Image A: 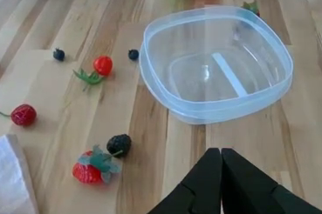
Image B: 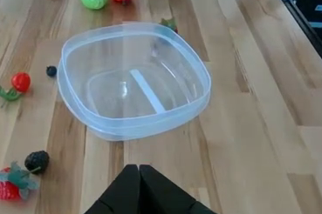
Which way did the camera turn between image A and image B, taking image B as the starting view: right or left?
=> left
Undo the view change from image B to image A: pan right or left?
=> right
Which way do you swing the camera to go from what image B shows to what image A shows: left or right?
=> left
